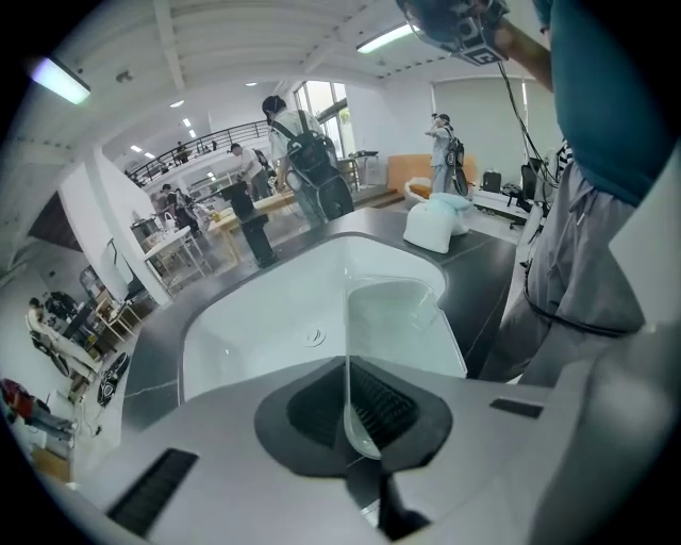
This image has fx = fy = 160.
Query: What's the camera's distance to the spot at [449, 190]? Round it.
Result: The depth is 1.96m.
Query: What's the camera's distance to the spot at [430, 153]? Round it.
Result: The depth is 2.44m.
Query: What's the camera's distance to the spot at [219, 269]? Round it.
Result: The depth is 2.07m.
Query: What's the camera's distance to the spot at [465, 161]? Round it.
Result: The depth is 2.00m.
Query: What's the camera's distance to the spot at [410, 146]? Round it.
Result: The depth is 2.69m.
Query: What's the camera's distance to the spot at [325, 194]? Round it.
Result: The depth is 1.18m.
